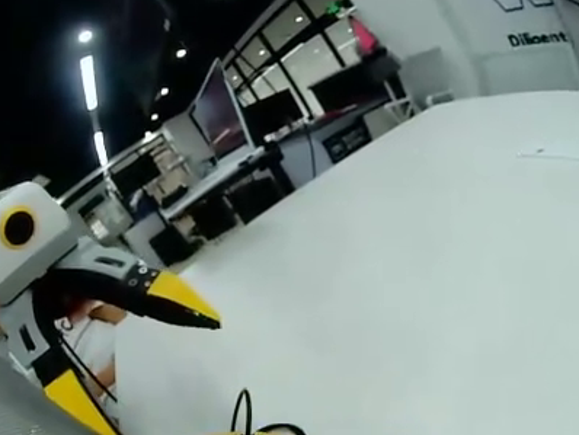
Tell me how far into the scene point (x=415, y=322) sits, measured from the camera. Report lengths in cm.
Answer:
Around 18.8 centimeters.
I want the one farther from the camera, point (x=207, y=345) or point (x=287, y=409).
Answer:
Looks like point (x=207, y=345).
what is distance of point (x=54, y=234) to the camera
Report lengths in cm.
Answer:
Point (x=54, y=234) sits about 15.6 centimeters away.
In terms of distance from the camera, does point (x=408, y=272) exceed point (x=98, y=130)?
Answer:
no
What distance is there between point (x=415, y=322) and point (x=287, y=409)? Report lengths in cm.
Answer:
About 10.3 centimeters apart.
